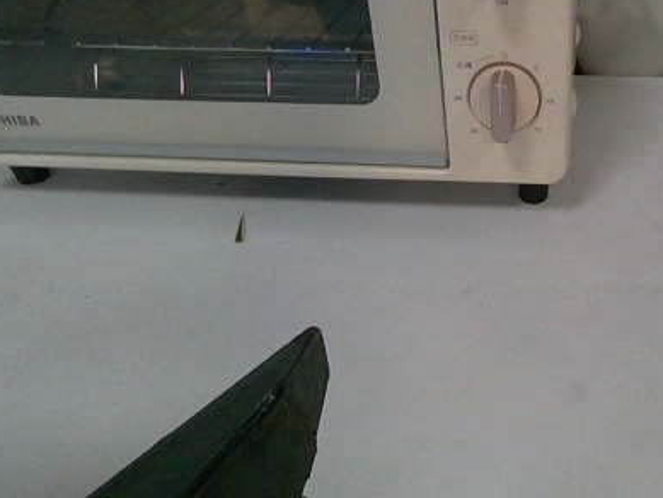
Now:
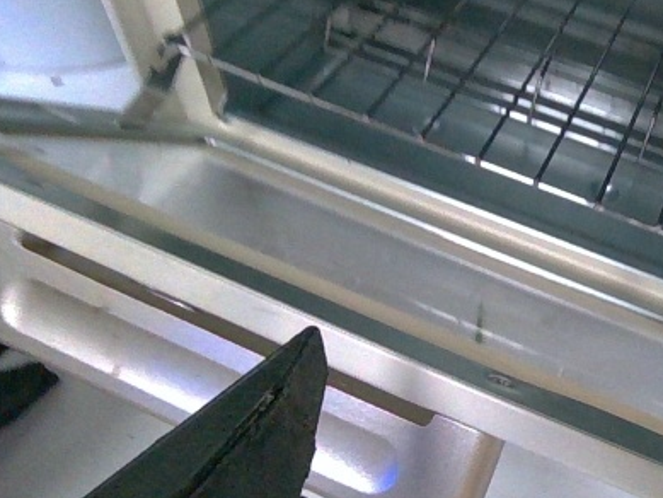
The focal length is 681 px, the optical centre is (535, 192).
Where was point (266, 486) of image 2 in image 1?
on the gripper
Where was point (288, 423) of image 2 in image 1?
on the gripper
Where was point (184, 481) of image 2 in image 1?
on the gripper
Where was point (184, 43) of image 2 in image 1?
out of view
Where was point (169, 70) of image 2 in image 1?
out of view
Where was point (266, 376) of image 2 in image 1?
on the gripper
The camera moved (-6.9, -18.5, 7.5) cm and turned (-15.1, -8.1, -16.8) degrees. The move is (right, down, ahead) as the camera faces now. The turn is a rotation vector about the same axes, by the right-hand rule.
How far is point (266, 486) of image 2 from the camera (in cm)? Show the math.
Match in image 1: it moves with the camera, so can't triangulate
Depth ≈ 8.2 cm
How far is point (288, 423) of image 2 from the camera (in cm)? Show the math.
Match in image 1: it moves with the camera, so can't triangulate
Depth ≈ 8.6 cm
